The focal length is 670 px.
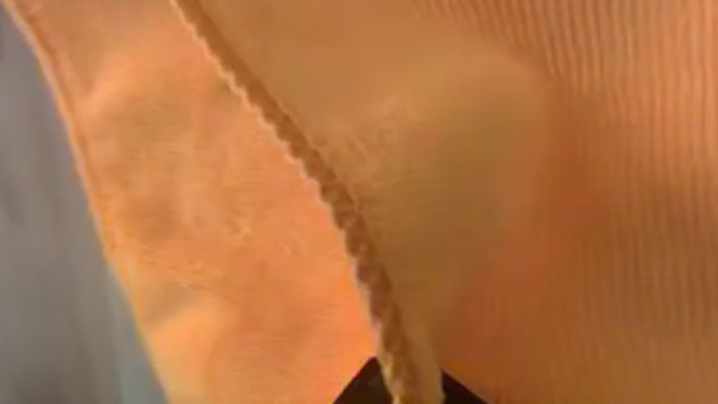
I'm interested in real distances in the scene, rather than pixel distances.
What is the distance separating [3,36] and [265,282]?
0.261 ft

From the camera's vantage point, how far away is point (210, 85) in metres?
0.14

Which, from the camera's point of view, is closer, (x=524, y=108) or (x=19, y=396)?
(x=524, y=108)

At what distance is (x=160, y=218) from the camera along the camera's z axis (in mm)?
148

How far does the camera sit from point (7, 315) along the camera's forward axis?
0.17m

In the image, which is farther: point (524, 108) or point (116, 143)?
point (116, 143)

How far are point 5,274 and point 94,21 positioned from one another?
0.226 feet

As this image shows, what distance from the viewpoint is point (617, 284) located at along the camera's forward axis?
0.430 ft

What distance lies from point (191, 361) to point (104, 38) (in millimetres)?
73

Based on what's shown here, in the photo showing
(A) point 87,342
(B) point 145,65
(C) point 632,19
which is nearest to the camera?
(C) point 632,19

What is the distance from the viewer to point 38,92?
0.15 meters

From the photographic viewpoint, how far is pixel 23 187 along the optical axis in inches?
6.22

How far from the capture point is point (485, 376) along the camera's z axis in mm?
133

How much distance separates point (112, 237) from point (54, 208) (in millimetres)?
17

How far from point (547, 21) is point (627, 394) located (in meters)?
0.07

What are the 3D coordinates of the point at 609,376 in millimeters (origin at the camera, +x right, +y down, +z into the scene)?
(51, 35, 133)

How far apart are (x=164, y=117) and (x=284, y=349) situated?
5.5 cm

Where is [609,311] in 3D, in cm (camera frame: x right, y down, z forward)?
(5.0, 2.2, 13.2)

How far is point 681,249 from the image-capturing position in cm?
12.5

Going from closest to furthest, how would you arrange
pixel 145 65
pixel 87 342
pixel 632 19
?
pixel 632 19 → pixel 145 65 → pixel 87 342

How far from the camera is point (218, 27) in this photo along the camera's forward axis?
12.9 cm

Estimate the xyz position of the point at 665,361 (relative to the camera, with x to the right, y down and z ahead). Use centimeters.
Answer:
(6.1, 3.2, 13.1)
